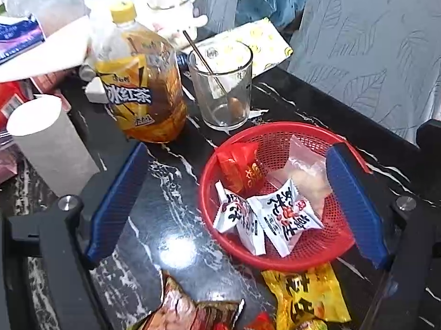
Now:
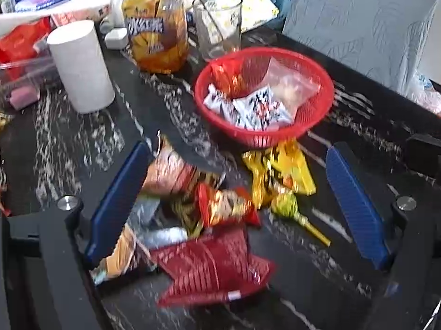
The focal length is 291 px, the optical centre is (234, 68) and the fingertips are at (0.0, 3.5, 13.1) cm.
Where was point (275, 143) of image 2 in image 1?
[304, 269]
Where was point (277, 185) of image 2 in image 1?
[306, 316]
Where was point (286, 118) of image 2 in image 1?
[315, 224]
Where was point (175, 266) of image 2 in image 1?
out of view
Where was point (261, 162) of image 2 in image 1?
[287, 288]
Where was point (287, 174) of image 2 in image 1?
[318, 303]
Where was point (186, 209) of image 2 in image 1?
out of view
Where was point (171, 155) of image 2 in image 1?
[179, 301]
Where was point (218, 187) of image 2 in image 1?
[237, 324]
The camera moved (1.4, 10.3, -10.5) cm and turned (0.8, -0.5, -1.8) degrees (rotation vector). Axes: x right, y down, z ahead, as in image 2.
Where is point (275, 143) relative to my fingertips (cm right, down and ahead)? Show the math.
In image 1: (304, 269)
Lens distortion: too large to triangulate
Depth by eye ≈ 32.5 cm
Right of the camera ≈ 4.8 cm
Down from the camera ≈ 8.7 cm
From the fingertips = (right, down, depth) - fingertips = (4.8, 8.7, 32.5) - (0.0, 3.5, 13.1) = (4.8, 5.2, 19.4) cm
Between the fingers? no
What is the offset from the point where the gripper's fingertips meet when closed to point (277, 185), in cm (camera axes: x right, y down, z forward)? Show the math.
In image 1: (306, 316)
Lens distortion: too large to triangulate
Depth by eye ≈ 28.6 cm
Right of the camera ≈ 4.5 cm
Down from the camera ≈ 12.4 cm
From the fingertips = (right, down, depth) - fingertips = (4.5, 12.4, 28.6) - (0.0, 3.5, 13.1) = (4.5, 8.9, 15.5) cm
Between the fingers? no
